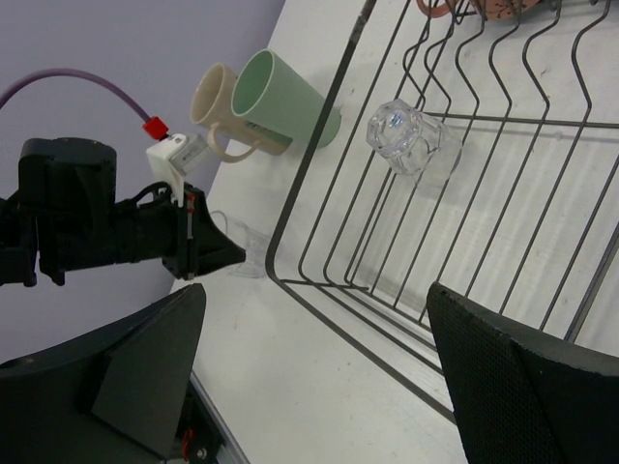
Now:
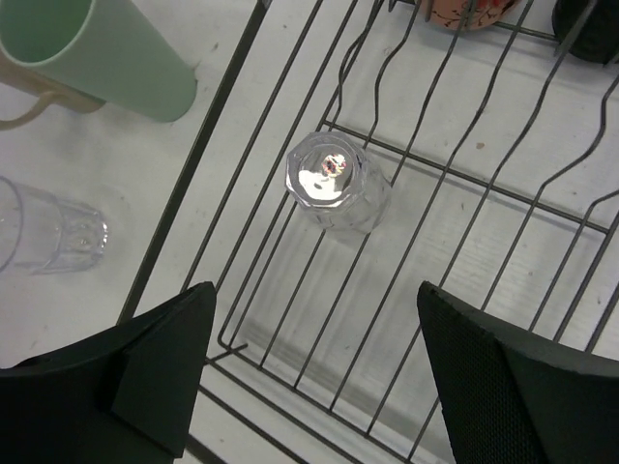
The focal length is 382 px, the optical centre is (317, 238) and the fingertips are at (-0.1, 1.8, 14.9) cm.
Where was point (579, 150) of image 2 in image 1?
out of view
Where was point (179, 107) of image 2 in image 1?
[330, 135]
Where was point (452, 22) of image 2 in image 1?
[501, 13]
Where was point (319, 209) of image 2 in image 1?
[389, 151]
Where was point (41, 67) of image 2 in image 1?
[247, 114]
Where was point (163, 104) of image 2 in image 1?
[320, 133]
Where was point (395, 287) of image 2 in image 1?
[465, 224]
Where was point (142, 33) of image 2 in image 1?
[301, 87]
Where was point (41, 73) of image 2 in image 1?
[248, 121]
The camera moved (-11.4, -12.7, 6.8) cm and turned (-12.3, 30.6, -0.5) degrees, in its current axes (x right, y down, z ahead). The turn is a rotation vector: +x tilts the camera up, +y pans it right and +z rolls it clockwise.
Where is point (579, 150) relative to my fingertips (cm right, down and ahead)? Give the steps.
In image 1: out of view, so can't triangulate
Depth by eye ≈ 26.1 cm
Right of the camera ≈ 18.2 cm
Down from the camera ≈ -6.1 cm
Offset = (right, down, depth) - fingertips = (18.2, -6.1, 26.1) - (-0.1, 1.8, 14.9) = (18.3, -7.9, 11.2) cm
Between the fingers? no
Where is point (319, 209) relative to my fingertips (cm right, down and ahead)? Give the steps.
In image 1: (389, 151)
Lens distortion: small
Without the rotation = (389, 151) rotated by (12.3, -30.6, 0.5) degrees = (176, 50)
Disparity in y = 50 - 209 = -159 px
Pixels from centre = 50 - 238 = -188 px
Depth = (focal length * move down - pixels from centre * move ahead) / disparity = (382 * (-12.7) - (-188) * 6.8) / (-159) = (-4851.4 - (-1278.4)) / (-159) = -3573 / (-159) = 22.5 cm
Right of the camera = (x - centre x) * depth / focal length = (319 - 317) * 22.5 / 382 = 0.1 cm
Down from the camera = (y - centre y) * depth / focal length = (209 - 238) * 22.5 / 382 = -1.7 cm
Offset = (right, down, depth) - fingertips = (0.1, -1.7, 22.5) - (-0.1, 1.8, 14.9) = (0.2, -3.5, 7.6) cm
Between the fingers? no
